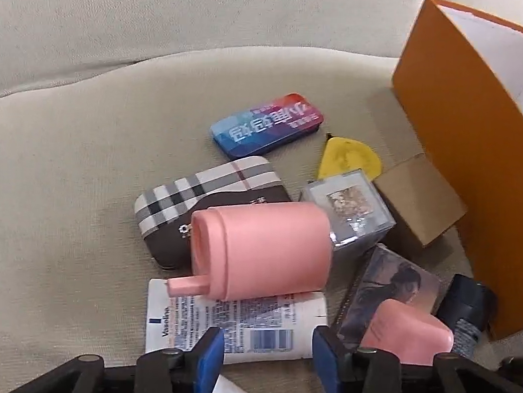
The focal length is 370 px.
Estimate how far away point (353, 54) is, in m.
0.385
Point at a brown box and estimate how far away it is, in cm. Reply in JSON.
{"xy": [416, 197], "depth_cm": 22.9}
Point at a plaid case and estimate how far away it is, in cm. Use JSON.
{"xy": [196, 192], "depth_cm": 23.9}
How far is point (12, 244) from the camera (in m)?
0.228
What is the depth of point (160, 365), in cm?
9.2
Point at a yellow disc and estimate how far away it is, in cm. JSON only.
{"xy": [345, 156], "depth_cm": 27.2}
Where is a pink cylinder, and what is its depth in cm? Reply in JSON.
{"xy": [261, 253], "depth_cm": 19.0}
